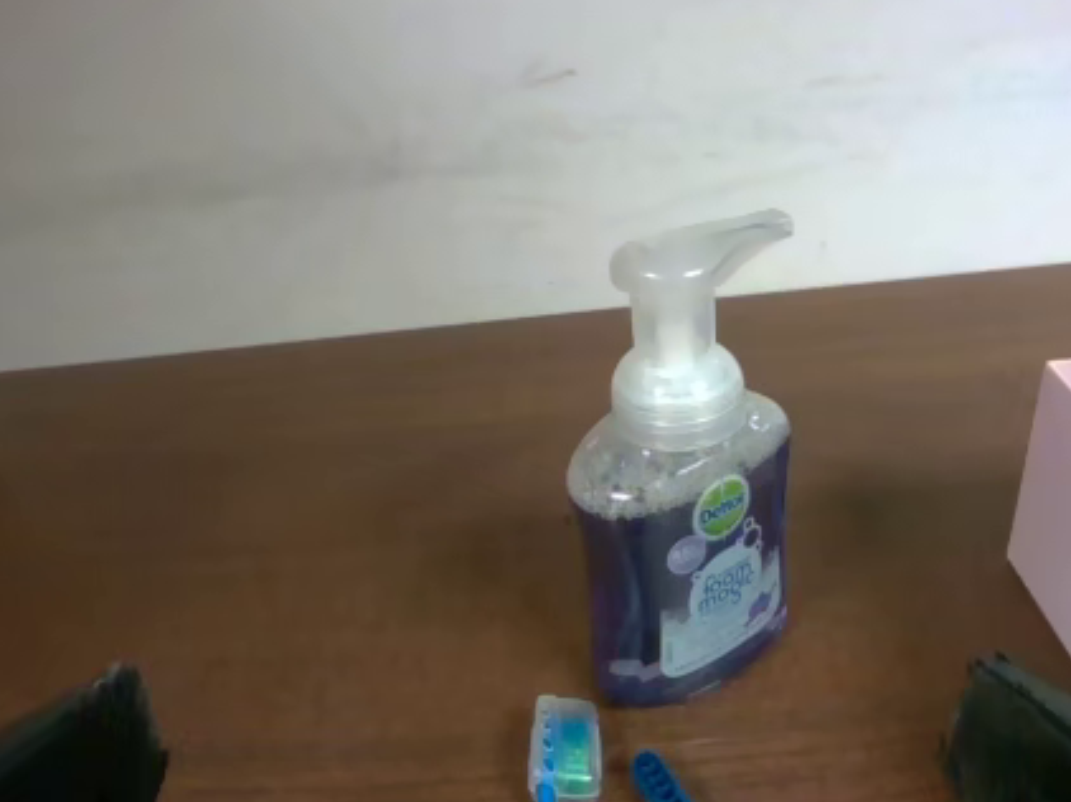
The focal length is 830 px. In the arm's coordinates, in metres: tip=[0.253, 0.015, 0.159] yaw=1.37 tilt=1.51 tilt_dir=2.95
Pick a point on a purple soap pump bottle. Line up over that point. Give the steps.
Purple soap pump bottle: at (678, 463)
Where the gripper would land: below the picture
Gap right in the picture ≈ 0.029 m
Gap up in the picture ≈ 0.149 m
Picture right, in the arm's axes = (cos(yaw), sin(yaw)) = (cos(1.37), sin(1.37)) = (0.199, 0.980)
Picture up, in the arm's axes = (-sin(yaw), cos(yaw)) = (-0.980, 0.199)
Move = gap right × picture right + gap up × picture up = 0.029 × (0.199, 0.980) + 0.149 × (-0.980, 0.199) = (-0.140, 0.058) m
New position = tip + move = (0.253, 0.015) + (-0.140, 0.058) = (0.113, 0.073) m
Distance to move = √((-0.140)² + 0.058²) = 0.152 m
Already lined up (within 0.02 m)? 0.152 ≥ 0.02, so no
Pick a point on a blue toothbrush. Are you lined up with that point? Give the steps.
Blue toothbrush: at (567, 744)
Where the gripper would land: below the picture
Gap right in the picture ≈ -0.016 m
Gap up in the picture ≈ 0.121 m
Picture right, in the arm's axes = (cos(yaw), sin(yaw)) = (cos(1.37), sin(1.37)) = (0.199, 0.980)
Picture up, in the arm's axes = (-sin(yaw), cos(yaw)) = (-0.980, 0.199)
Move = gap right × picture right + gap up × picture up = -0.016 × (0.199, 0.980) + 0.121 × (-0.980, 0.199) = (-0.122, 0.008) m
New position = tip + move = (0.253, 0.015) + (-0.122, 0.008) = (0.131, 0.023) m
Distance to move = √((-0.122)² + 0.008²) = 0.122 m
Lined up (within 0.02 m)? 0.122 ≥ 0.02, so no
